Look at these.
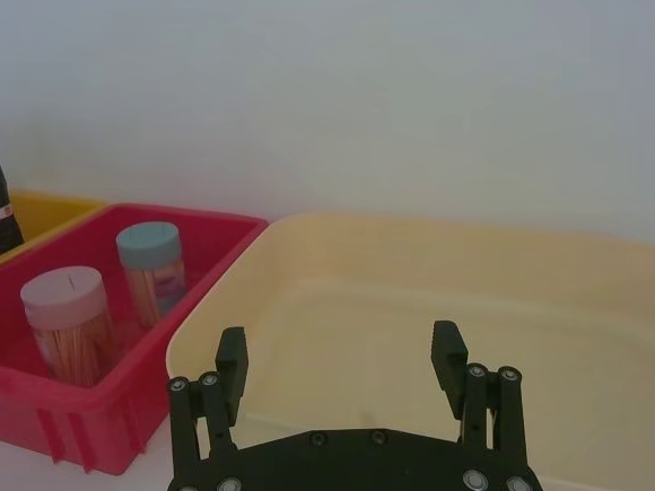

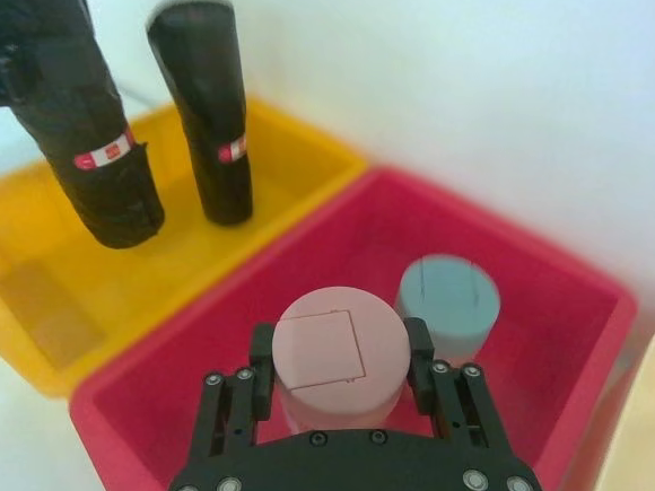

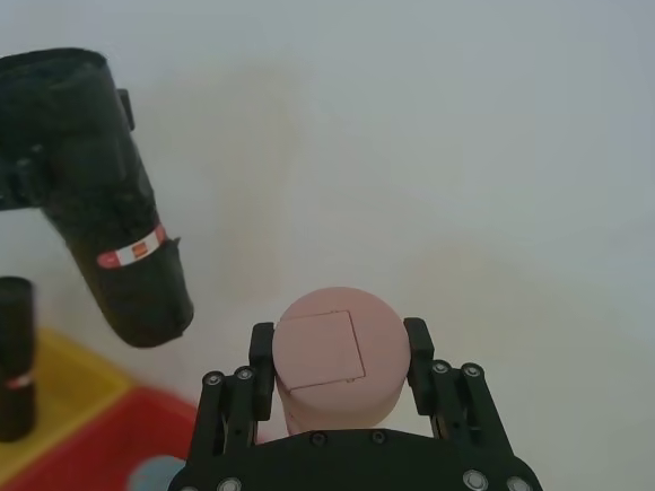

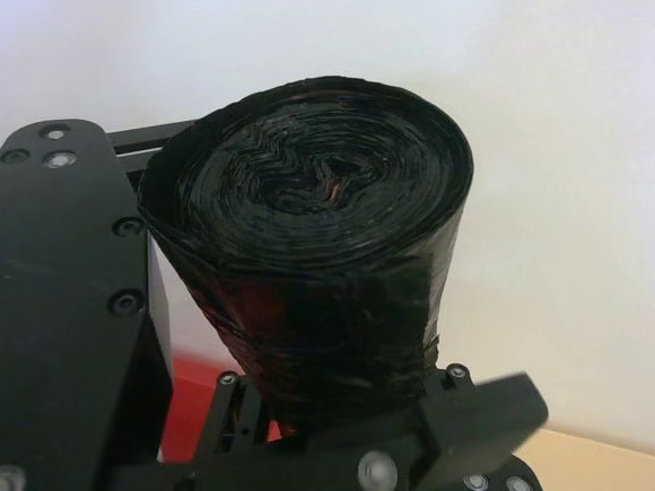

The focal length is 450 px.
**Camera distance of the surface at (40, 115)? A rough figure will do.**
25 centimeters.

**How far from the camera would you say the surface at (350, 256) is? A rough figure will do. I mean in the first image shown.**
41 centimeters.

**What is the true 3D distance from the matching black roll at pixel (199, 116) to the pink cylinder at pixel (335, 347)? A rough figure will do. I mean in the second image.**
20 centimeters.

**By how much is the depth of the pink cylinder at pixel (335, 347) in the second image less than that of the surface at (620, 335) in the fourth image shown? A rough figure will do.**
9 centimeters.

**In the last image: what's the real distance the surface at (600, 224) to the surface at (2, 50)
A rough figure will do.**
32 centimeters.

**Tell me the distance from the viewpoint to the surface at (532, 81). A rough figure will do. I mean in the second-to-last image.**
27 centimeters.

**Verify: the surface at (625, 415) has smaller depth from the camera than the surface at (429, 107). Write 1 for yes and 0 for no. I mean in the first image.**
1

